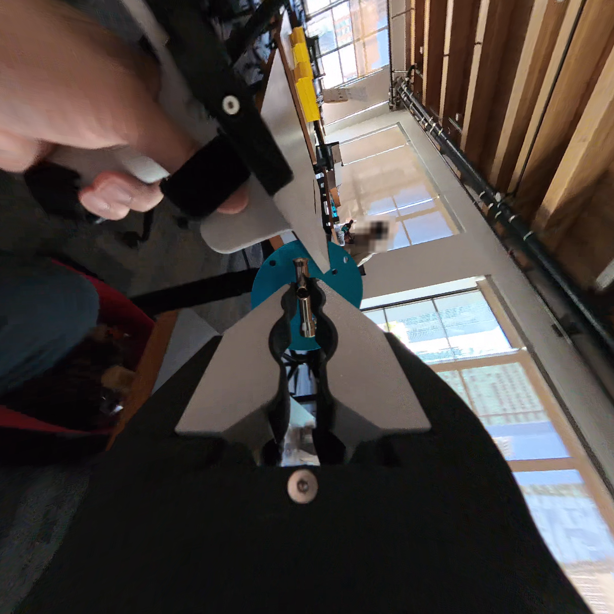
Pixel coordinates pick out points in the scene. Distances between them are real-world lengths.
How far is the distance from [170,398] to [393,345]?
0.07m

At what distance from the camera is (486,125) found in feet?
14.36

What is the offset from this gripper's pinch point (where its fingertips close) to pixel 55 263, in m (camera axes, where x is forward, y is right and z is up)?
(0.217, -0.360, 0.050)

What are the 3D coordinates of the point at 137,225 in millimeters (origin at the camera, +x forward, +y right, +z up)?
(1171, -771, 370)

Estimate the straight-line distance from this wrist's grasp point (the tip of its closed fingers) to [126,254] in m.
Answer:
1.23

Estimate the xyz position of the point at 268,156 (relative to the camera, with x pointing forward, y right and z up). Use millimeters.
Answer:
(114, -17, 67)

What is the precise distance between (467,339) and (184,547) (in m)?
4.47

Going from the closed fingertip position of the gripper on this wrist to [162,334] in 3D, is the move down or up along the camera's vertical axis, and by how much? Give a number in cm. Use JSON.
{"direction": "down", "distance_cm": 4.6}

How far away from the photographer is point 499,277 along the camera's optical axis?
383.2cm

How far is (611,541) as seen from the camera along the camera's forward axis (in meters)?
2.38

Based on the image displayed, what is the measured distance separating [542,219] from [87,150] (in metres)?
4.36

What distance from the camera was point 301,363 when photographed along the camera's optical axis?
7.684ft

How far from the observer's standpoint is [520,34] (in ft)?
10.73

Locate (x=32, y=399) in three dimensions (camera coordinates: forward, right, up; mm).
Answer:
(636, -677, -229)

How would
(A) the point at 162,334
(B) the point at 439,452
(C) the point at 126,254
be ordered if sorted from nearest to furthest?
(B) the point at 439,452 < (A) the point at 162,334 < (C) the point at 126,254

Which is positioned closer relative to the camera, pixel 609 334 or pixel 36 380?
pixel 36 380

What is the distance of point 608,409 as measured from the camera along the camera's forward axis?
105.29 inches

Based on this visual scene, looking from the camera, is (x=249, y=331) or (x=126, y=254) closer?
(x=249, y=331)

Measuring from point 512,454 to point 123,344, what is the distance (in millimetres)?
3944

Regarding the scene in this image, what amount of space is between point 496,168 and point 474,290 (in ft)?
6.05

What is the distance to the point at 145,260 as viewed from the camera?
1180mm

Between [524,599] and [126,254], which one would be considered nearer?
[524,599]

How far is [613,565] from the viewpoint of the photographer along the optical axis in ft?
7.56

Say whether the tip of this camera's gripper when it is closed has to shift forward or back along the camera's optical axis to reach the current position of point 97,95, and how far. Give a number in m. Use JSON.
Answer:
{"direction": "back", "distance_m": 0.062}

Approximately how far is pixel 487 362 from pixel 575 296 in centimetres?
125.7

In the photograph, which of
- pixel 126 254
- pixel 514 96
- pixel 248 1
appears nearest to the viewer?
pixel 126 254

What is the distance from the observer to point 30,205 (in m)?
0.79
